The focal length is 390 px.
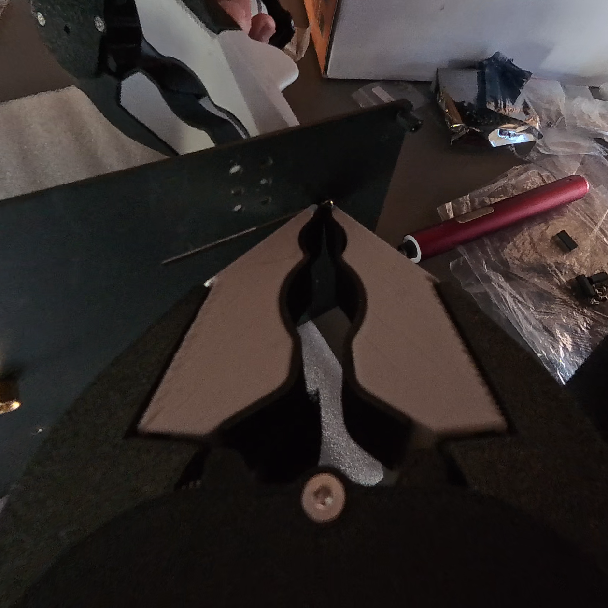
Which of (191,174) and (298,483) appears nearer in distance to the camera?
(298,483)

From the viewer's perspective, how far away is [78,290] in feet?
0.39

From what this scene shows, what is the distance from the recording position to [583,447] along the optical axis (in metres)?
0.06

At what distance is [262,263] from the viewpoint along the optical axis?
4.05 inches

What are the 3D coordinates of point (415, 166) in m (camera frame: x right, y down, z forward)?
(0.086, -0.106, 0.280)

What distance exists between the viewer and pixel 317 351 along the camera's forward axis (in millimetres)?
223

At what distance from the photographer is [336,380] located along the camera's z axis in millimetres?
220

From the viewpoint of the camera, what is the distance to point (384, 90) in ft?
0.99

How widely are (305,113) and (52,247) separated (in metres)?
0.24

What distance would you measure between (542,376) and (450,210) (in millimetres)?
219

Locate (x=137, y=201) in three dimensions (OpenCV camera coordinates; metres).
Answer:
(-0.044, -0.028, 0.105)

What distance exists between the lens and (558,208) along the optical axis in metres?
0.28

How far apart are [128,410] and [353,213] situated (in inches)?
4.74

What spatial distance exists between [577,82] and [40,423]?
0.48 m

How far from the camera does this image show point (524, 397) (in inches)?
2.74

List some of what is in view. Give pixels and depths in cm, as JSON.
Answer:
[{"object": "plate", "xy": [66, 284], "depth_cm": 11.4}]
